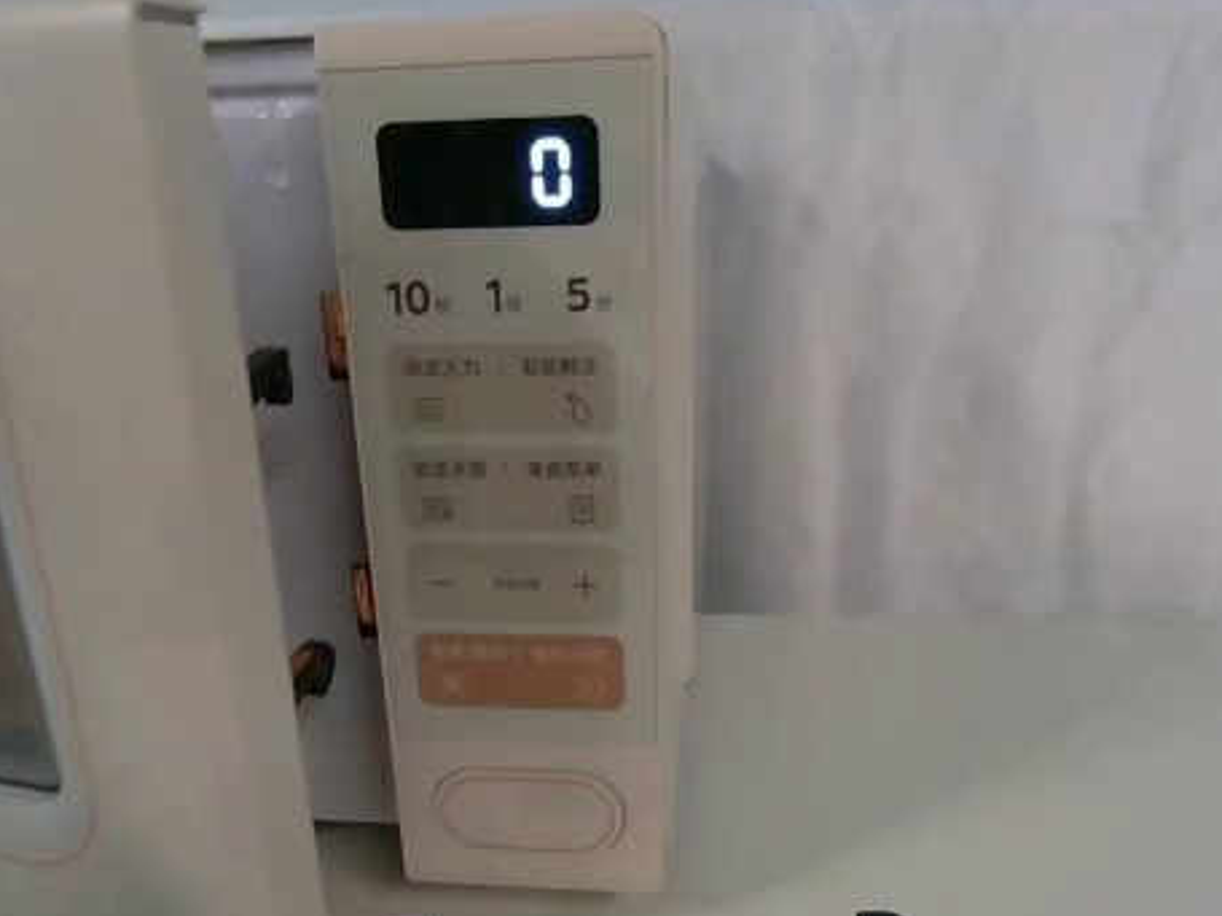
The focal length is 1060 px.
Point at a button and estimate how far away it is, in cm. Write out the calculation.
Position in the image: (495, 807)
Edges: (436, 807), (624, 813)
Size in the image = sqrt((624 - 436)^2 + (813 - 807)^2) = 188 px
Actual size ≈ 5.6 cm
Distance = focal length * actual size / size in the image = 1060 * 5.6 / 188 = 31.6 cm
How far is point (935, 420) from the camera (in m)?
0.587
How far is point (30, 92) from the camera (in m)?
0.165
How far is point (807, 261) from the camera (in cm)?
56.5
